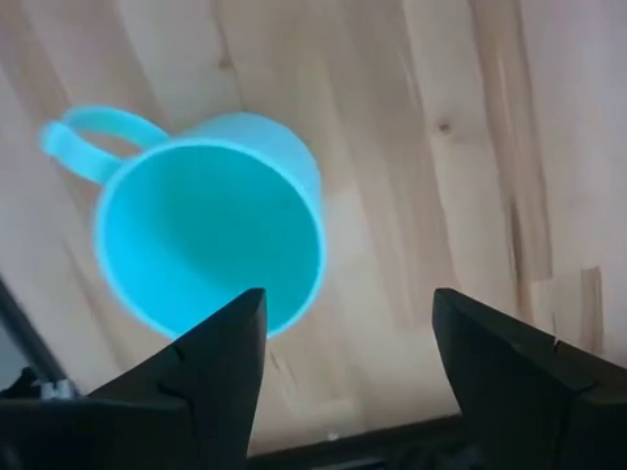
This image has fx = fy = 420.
Guess how far point x=537, y=230 is from the lens. Approximately 247 millimetres.
Guess how far the turquoise mug near x=212, y=214 is from the lens. Approximately 237 millimetres.
Guess how far point x=297, y=375 is from the lens. Approximately 292 millimetres.
Guess how far point x=408, y=392 is from the lens. Approximately 296 millimetres.
Guess how far point x=405, y=355 is from the lens. Approximately 284 millimetres.
Guess how far point x=348, y=45 is from the lens. Approximately 211 millimetres.
Check which of point x=374, y=300 and point x=184, y=363 is farther from the camera. I'd go with point x=374, y=300.
Please estimate how far point x=348, y=45 lies from the turquoise mug near x=212, y=214. Around 114 millimetres.
